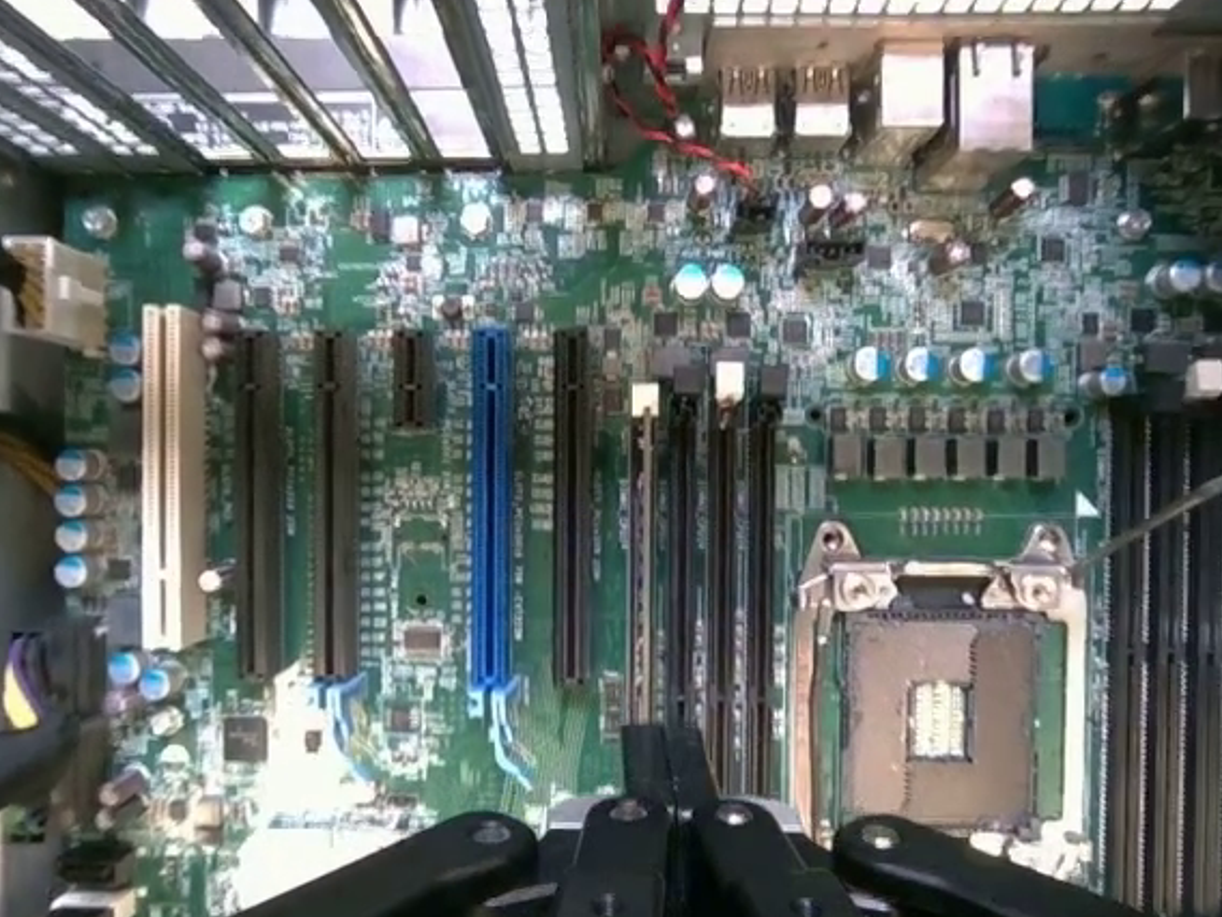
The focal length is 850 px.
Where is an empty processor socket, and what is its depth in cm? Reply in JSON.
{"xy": [943, 711], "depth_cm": 21.8}
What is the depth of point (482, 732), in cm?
22.3
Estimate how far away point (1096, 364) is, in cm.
21.6
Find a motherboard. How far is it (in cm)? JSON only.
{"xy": [429, 593], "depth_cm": 22.3}
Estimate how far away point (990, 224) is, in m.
0.218
